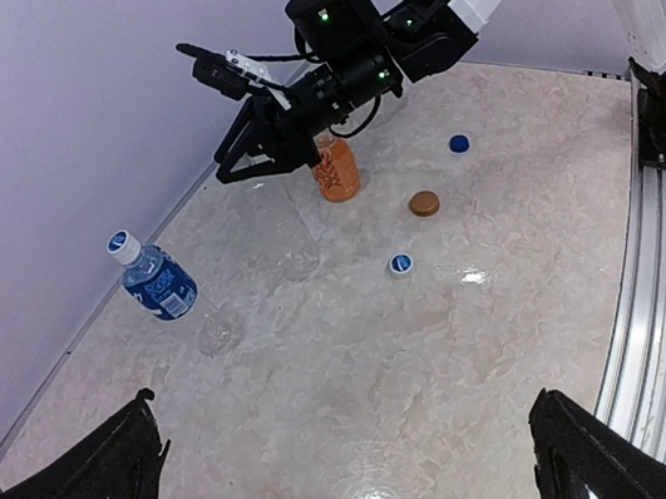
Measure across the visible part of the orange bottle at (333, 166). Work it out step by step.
Physical size ≈ 6.1 cm
Edges: (314, 174), (354, 158)
Size in pixels = √((354 - 314)² + (174 - 158)²) = 43 px
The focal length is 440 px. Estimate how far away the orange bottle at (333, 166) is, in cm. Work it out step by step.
Distance from the camera = focal length × physical size / size in pixels = 440 × 6.1 / 43 = 62.4 cm
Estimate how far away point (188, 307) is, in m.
0.472
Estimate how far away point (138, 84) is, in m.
0.680
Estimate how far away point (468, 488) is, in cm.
35.6
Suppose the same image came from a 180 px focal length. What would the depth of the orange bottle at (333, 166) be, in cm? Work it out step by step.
Distance from the camera = focal length × physical size / size in pixels = 180 × 6.1 / 43 = 25.5 cm
